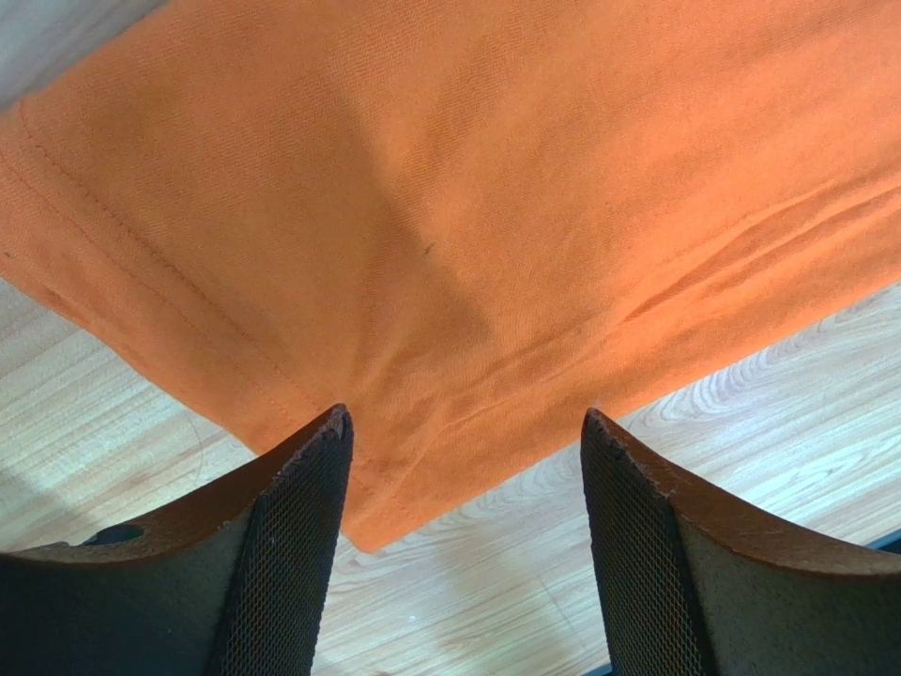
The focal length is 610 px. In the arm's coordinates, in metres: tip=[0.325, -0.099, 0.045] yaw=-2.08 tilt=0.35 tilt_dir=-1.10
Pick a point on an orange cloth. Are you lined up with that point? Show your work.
Orange cloth: at (452, 214)
Spot straight below the gripper: (445, 357)
Error right in the picture ≈ 0.003 m
Error up in the picture ≈ 0.042 m
Picture right, in the arm's axes = (cos(yaw), sin(yaw)) = (cos(-2.08), sin(-2.08)) = (-0.487, -0.873)
Picture up, in the arm's axes = (-sin(yaw), cos(yaw)) = (0.873, -0.487)
Move = error right × picture right + error up × picture up = 0.003 × (-0.487, -0.873) + 0.042 × (0.873, -0.487) = (0.035, -0.023) m
Goal = tip + move = (0.325, -0.099) + (0.035, -0.023) = (0.360, -0.122) m
Distance to move = √(0.035² + (-0.023)²) = 0.042 m
Lined up (within 0.02 m)? 0.042 ≥ 0.02, so no
